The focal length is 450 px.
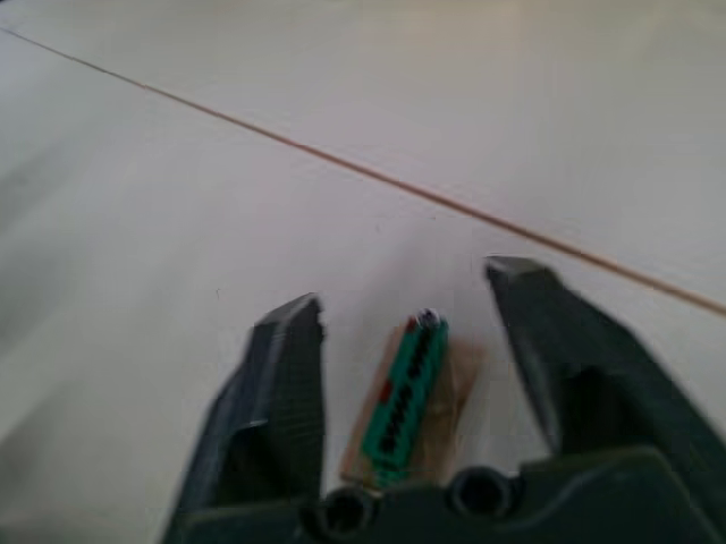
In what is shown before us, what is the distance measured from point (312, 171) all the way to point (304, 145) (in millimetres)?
24

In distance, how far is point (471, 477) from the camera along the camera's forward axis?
62mm

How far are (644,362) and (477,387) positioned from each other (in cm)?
6.7

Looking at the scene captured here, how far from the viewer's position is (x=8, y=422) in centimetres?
14.9

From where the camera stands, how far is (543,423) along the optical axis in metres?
0.078

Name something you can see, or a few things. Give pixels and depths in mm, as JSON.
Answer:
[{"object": "green screw holder", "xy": [407, 397], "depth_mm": 118}]

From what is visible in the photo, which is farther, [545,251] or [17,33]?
[17,33]

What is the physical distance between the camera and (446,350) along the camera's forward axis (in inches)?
5.56

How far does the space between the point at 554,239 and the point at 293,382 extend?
0.126m

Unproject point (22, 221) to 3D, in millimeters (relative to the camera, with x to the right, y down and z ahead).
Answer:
(-176, -26, 224)

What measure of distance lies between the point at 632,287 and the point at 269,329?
0.127 meters

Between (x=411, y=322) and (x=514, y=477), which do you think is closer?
(x=514, y=477)

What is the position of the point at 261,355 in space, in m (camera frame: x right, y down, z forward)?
(-0.018, 0.014, 0.077)

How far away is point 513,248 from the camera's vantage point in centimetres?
16.6

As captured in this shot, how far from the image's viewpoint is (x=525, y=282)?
83mm

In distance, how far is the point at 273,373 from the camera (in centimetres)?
7.2

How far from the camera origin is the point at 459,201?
187 mm
